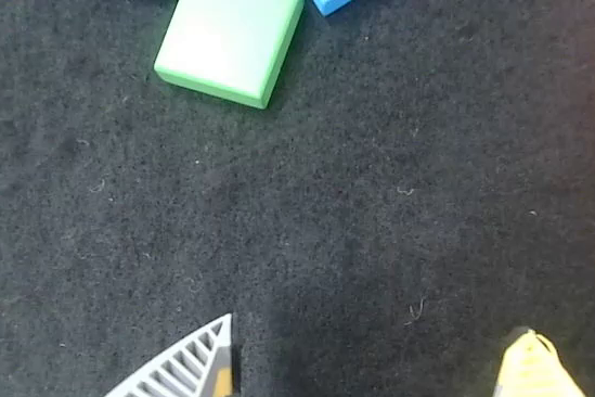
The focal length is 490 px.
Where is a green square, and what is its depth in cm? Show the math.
Pixel: (231, 49)
Edges: (170, 21), (285, 56)
Apparent size = √((285 − 170)² + (56 − 21)²) = 120 px
Physical size ≈ 3.6 cm
Distance from the camera = focal length × physical size / apparent size = 490 × 3.6 / 120 = 14.7 cm
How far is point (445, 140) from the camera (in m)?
0.135
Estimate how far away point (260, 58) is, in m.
0.139
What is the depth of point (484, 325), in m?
0.128
